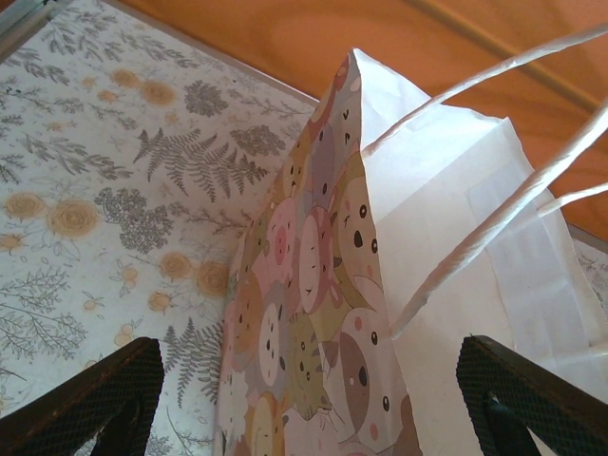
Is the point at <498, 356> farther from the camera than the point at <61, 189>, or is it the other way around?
point at <61, 189>
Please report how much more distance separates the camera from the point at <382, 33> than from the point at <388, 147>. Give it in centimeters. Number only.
27.3
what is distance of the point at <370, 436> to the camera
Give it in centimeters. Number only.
12.4
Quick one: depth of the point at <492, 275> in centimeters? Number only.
23.3
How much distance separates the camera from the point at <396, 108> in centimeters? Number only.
20.9
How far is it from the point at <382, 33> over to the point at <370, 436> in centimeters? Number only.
51.8
